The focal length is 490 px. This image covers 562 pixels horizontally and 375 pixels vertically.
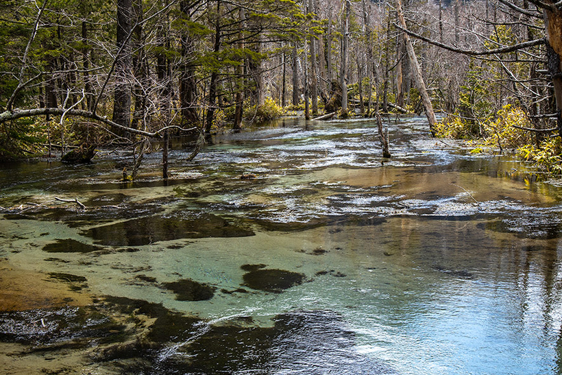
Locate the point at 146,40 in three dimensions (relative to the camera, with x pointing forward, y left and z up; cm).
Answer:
(892, 246, 269)

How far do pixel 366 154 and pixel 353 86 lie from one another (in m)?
28.8

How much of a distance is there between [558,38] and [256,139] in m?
14.4

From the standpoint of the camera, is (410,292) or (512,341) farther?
(410,292)

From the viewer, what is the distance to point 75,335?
3.50 m

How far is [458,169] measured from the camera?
10538mm

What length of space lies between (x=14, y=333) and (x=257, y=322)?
176 cm

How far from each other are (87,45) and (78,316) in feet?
38.2

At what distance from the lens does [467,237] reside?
5.82 meters

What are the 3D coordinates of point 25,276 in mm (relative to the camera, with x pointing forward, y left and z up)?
(4655, 2442, -851)

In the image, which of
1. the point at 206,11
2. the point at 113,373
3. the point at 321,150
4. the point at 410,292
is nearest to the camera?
the point at 113,373

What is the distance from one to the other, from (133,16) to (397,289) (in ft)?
30.4

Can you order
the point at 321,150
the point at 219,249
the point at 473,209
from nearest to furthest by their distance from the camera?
the point at 219,249, the point at 473,209, the point at 321,150

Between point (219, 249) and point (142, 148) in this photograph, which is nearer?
point (219, 249)

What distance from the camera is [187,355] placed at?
10.7ft

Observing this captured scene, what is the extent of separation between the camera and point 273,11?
19.2 m

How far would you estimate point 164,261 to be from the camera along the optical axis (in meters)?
5.23

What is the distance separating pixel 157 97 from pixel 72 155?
454 centimetres

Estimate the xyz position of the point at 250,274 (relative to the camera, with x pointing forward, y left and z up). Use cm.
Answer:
(483, 30, -85)

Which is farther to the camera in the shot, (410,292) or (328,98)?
(328,98)

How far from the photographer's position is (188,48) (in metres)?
12.9

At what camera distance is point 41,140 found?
12910 millimetres

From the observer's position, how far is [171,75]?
9415mm
